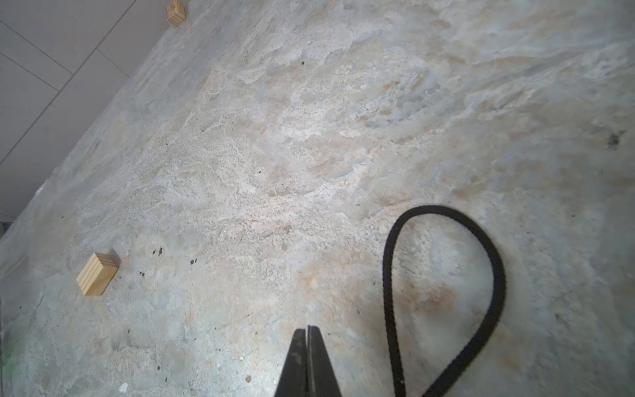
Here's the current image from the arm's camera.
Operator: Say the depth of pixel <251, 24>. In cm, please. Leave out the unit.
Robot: 30.2
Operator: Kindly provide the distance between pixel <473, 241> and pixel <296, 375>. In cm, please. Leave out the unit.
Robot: 11.4
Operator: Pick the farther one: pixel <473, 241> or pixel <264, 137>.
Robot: pixel <264, 137>
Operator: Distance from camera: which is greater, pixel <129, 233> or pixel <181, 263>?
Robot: pixel <129, 233>
